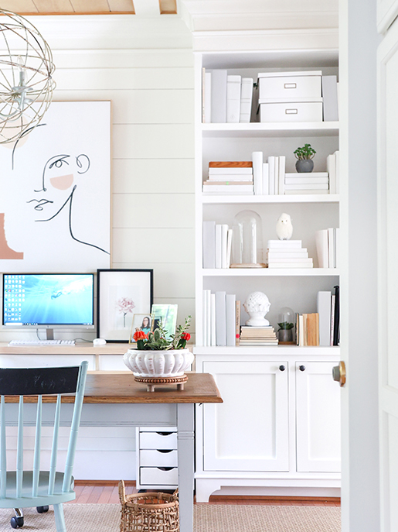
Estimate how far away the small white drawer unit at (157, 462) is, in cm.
353.3
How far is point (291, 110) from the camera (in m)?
3.756
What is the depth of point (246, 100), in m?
3.793
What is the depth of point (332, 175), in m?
3.742
